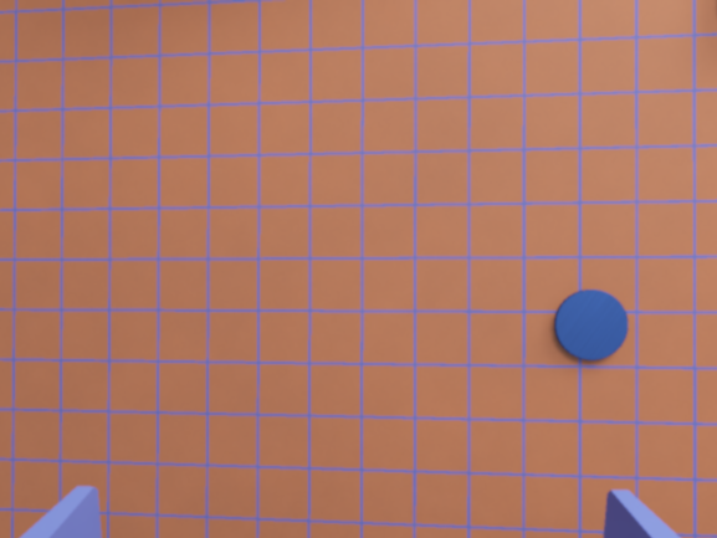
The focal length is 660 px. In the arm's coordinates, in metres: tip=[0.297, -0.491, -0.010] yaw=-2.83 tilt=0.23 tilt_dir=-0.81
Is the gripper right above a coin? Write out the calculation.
Coin: at (590, 324)
Spot straight below the gripper: (365, 478)
Error right in the picture ≈ 0.057 m
Error up in the picture ≈ 0.041 m
Picture right, in the arm's axes = (cos(yaw), sin(yaw)) = (cos(-2.83), sin(-2.83)) = (-0.952, -0.307)
Picture up, in the arm's axes = (-sin(yaw), cos(yaw)) = (0.307, -0.952)
Move = error right × picture right + error up × picture up = 0.057 × (-0.952, -0.307) + 0.041 × (0.307, -0.952) = (-0.042, -0.057) m
New position = tip + move = (0.297, -0.491) + (-0.042, -0.057) = (0.255, -0.548) m
Distance to move = √((-0.042)² + (-0.057)²) = 0.071 m
Lined up (within 0.02 m)? 0.071 ≥ 0.02, so no
